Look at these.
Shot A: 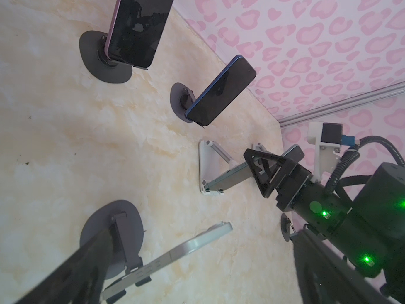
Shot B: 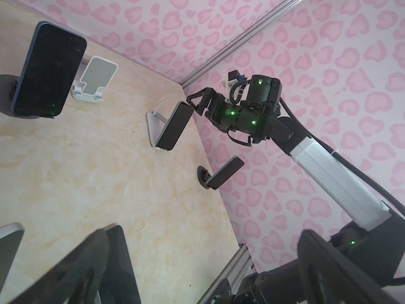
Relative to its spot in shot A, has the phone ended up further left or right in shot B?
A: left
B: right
A
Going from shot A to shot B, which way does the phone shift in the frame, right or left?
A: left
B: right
A
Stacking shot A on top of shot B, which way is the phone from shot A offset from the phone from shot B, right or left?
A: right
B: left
A
